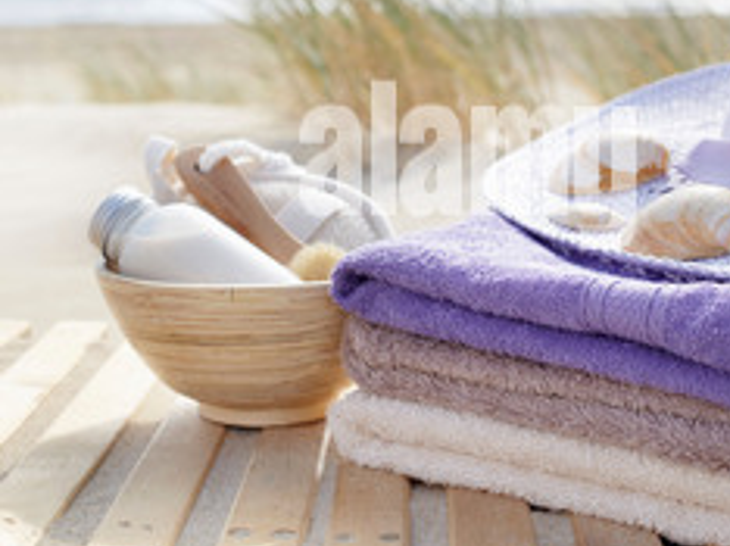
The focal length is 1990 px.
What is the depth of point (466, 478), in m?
1.10
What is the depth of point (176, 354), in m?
1.15
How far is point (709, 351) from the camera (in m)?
0.99
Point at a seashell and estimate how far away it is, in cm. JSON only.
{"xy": [691, 226], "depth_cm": 110.5}
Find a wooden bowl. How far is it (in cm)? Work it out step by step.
Position in the image: (235, 344)
Edges: (107, 304), (347, 379)
Apparent span = √((347 − 107)² + (379 − 304)²) = 251 px
True span ≈ 14.5 cm
Depth = focal length × true span / apparent span = 1990 × 14.5 / 251 = 115.0 cm
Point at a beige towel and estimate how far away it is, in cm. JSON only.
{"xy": [619, 413], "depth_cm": 104.3}
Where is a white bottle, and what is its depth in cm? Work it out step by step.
Position in the image: (176, 244)
Edges: (92, 219), (297, 282)
Apparent span = √((297 − 92)² + (282 − 219)²) = 214 px
True span ≈ 12.5 cm
Depth = focal length × true span / apparent span = 1990 × 12.5 / 214 = 116.2 cm
